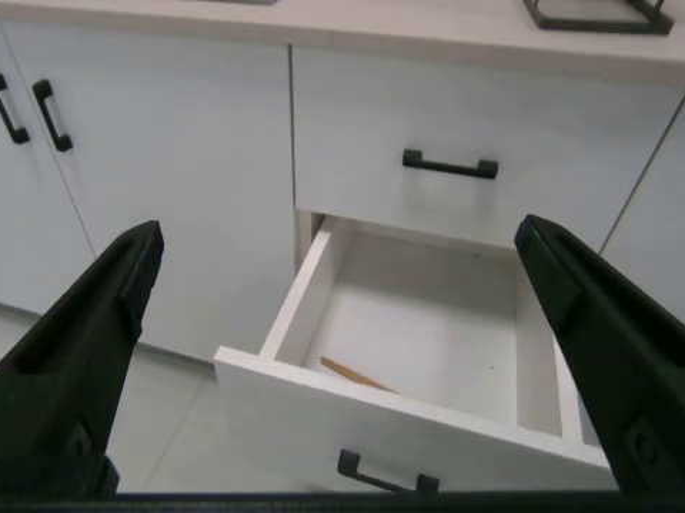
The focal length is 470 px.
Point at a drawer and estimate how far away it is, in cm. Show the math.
Pixel: (570, 130)
Edges: (294, 136), (641, 172)
Apparent span = √((641 − 294)² + (172 − 136)²) = 349 px
True span ≈ 37.2 cm
Depth = focal length × true span ÷ apparent span = 470 × 37.2 ÷ 349 = 50.1 cm
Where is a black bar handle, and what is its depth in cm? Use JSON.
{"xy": [347, 468], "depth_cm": 47.9}
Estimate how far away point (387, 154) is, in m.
0.54
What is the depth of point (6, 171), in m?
0.76
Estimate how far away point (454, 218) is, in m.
0.57
